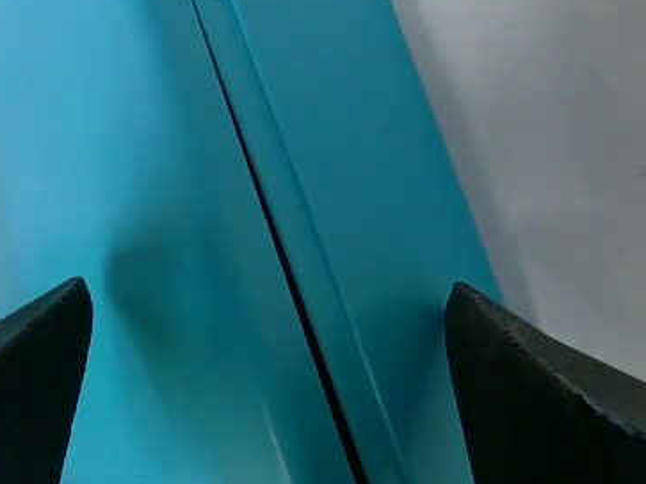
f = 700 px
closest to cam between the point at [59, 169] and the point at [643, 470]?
The point at [643, 470]

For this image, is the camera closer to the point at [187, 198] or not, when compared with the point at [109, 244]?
Yes

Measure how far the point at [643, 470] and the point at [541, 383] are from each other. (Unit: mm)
~27 millimeters

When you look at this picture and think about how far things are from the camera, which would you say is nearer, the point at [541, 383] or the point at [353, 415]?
The point at [541, 383]

